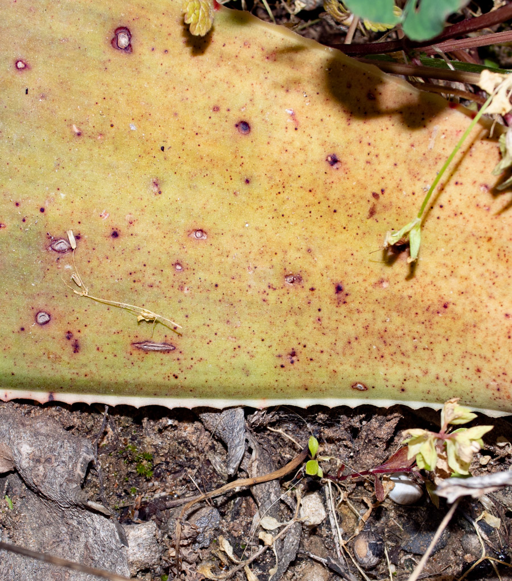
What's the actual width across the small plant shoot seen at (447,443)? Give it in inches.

0.8 in, roughly.

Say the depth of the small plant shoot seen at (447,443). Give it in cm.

It's 18.3 cm away.

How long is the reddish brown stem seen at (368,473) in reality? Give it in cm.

Best guess, 2.5 cm.

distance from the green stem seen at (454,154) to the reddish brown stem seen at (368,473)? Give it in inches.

Somewhere around 3.7 in.

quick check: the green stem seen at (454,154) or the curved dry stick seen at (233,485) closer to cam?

I'd say the green stem.

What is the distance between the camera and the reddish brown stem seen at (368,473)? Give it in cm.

Looks like 21.3 cm.

